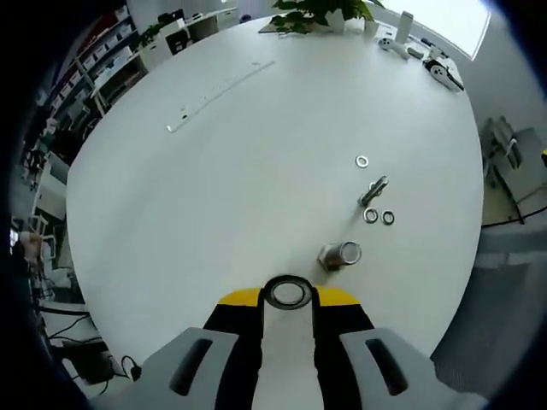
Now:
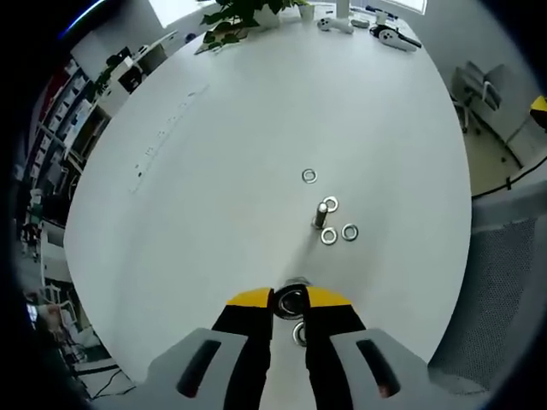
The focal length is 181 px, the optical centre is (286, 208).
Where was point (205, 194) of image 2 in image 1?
[259, 148]
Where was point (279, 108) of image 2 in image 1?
[341, 100]
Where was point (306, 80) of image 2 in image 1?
[366, 86]
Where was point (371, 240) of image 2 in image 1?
[402, 229]
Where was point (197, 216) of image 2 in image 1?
[246, 166]
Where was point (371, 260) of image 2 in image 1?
[400, 247]
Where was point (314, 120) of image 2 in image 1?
[370, 119]
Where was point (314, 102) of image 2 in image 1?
[371, 105]
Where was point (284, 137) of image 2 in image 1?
[343, 124]
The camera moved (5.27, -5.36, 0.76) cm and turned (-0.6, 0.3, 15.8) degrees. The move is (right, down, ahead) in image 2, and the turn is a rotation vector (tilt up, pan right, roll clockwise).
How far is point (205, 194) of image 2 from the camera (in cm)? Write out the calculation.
Match in image 1: (259, 148)
Lens distortion: too large to triangulate
Depth by eye ~ 23.6 cm
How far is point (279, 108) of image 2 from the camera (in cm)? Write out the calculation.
Match in image 1: (341, 100)
Lens distortion: too large to triangulate
Depth by eye ~ 26.8 cm
